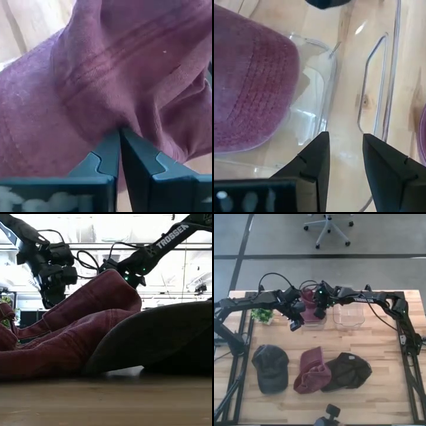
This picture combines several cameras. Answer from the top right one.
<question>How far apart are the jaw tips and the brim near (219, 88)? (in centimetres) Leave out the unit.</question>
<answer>10.4</answer>
